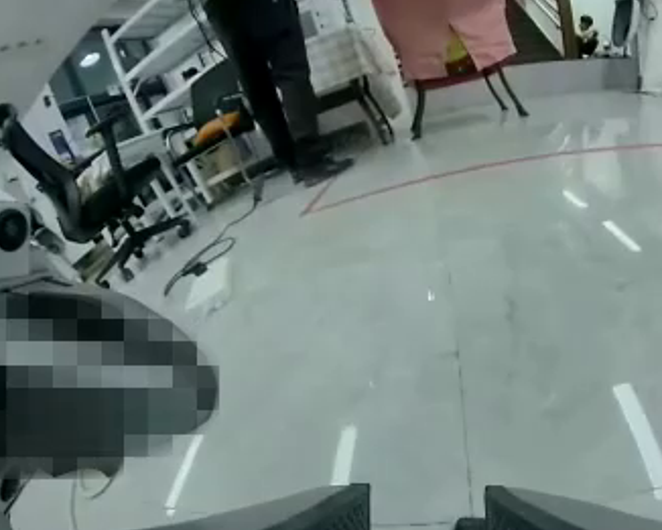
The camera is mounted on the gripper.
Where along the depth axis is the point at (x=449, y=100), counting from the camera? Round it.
2.44 m
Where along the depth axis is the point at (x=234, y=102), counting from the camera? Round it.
2.16 m
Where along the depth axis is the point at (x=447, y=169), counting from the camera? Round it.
0.83 m
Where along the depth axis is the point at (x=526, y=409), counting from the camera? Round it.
0.18 m
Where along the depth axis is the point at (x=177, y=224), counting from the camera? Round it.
1.84 m
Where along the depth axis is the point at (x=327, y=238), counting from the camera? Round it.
0.69 m
